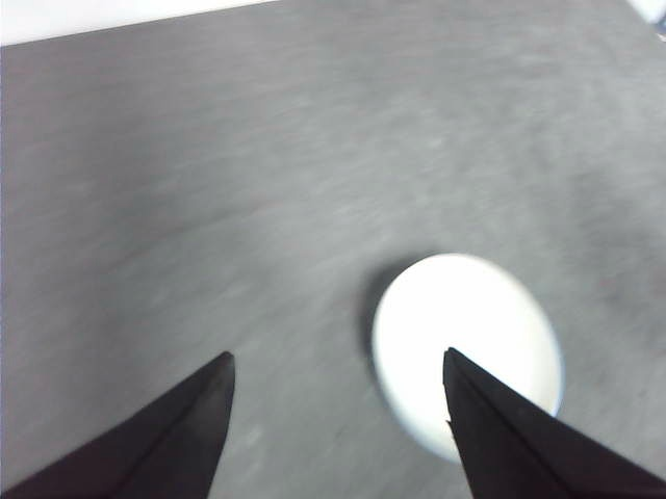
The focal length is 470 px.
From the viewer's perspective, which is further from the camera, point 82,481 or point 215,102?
point 215,102

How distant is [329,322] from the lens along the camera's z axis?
476mm

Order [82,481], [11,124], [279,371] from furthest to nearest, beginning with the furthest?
[11,124]
[279,371]
[82,481]

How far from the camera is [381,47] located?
65.8 cm

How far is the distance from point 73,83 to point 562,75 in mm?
668

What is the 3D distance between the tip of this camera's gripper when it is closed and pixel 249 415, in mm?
332

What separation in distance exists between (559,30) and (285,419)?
734 millimetres

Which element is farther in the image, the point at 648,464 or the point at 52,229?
the point at 648,464

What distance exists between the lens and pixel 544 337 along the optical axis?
50.4 cm

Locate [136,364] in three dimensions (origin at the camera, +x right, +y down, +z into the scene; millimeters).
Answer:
(-181, 101, 421)

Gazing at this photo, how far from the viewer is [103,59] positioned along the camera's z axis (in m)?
0.543

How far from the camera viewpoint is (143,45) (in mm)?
564

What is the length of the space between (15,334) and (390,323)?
1.114 ft

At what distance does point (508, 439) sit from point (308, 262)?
0.422 metres

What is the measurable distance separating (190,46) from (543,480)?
620 millimetres

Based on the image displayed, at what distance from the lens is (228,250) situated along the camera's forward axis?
0.485 meters

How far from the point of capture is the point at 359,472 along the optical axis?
0.425 metres

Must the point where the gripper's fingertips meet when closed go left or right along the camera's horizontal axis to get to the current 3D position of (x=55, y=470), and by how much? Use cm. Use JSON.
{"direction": "left", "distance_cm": 4.5}

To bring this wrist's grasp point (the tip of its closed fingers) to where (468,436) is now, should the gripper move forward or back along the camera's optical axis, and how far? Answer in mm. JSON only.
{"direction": "back", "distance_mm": 21}

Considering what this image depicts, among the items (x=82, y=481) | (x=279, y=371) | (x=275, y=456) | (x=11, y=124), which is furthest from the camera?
(x=11, y=124)

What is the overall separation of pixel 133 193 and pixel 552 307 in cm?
47.5

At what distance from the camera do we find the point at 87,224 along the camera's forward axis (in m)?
0.463

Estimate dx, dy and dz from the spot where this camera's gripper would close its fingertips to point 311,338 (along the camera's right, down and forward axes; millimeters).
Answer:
(-30, 58, 342)

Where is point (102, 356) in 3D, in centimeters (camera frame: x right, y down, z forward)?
(-20.9, 9.3, 41.7)

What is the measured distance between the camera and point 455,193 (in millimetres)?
583

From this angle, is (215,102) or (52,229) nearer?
(52,229)

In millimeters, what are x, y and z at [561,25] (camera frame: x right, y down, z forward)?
(361, -369, 777)
